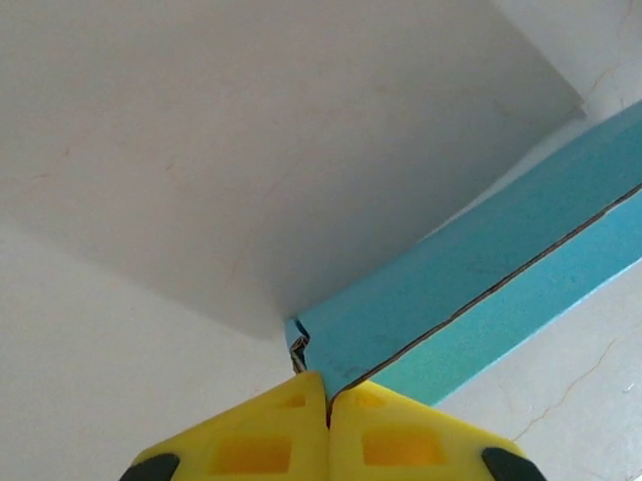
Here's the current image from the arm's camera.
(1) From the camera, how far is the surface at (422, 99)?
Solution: 235 mm
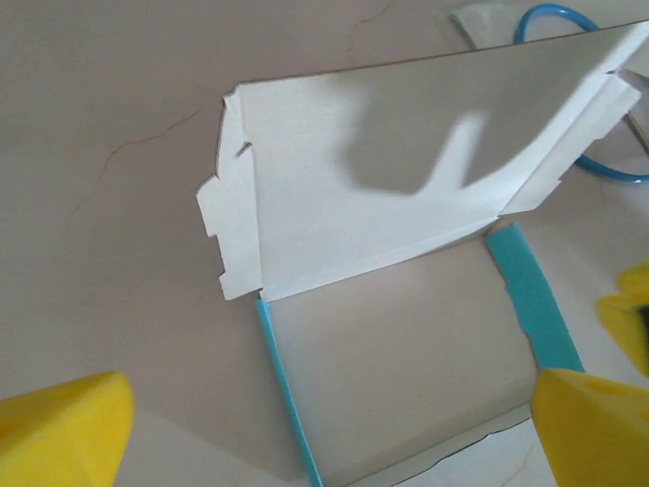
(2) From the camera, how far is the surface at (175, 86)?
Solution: 320 mm
